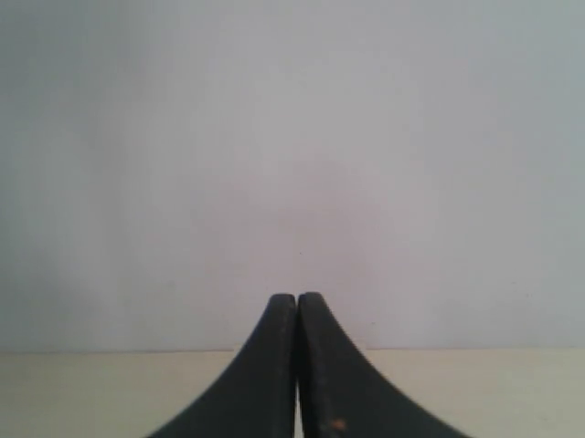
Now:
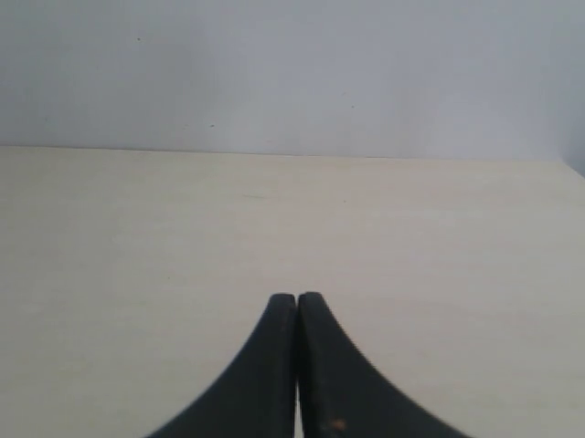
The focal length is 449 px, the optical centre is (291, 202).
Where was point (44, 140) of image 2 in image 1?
[223, 345]
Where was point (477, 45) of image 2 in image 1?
out of view
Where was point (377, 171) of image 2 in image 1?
[571, 368]
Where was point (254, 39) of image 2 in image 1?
[408, 242]
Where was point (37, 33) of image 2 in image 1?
[220, 258]
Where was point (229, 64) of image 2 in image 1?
[386, 266]
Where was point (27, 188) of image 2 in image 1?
hidden
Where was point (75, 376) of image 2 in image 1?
out of view
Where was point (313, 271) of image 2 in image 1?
out of view
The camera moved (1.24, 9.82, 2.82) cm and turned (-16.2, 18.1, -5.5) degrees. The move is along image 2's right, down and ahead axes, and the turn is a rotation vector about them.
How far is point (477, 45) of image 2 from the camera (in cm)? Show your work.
Match in image 1: out of view, so can't triangulate
Depth: about 60.3 cm
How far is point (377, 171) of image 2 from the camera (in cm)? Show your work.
Match in image 1: (571, 368)
Lens distortion: small
Without the rotation = (571, 368) rotated by (16.2, -18.1, 5.5) degrees = (383, 237)
Shift in y = 237 - 171 = 66 px
Pixels from centre = 237 - 202 = 35 px
Depth = (focal length * move down - pixels from centre * move ahead) / shift = (449 * 9.82 - 35 * 2.82) / 66 = (4409.18 - 98.7) / 66 = 4310.48 / 66 = 65.3 cm
